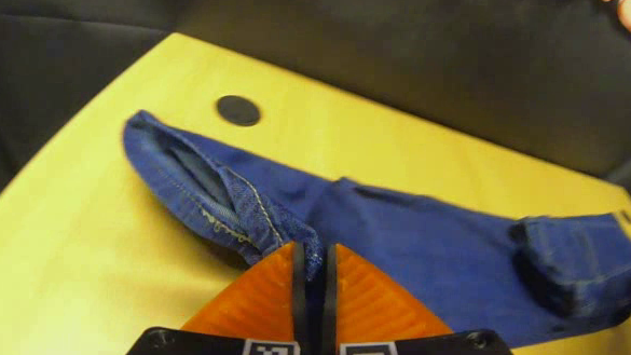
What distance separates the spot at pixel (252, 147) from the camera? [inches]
Approx. 13.3 inches.
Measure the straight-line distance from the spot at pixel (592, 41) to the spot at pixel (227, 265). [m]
Approx. 0.577 meters.
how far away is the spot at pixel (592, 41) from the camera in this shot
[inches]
Approx. 14.2 inches.
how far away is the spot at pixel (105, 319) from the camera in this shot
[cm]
Approx. 16.8 centimeters.
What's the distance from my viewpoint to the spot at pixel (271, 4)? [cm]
Approx. 37.3 centimeters.
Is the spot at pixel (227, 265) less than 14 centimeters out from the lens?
No.
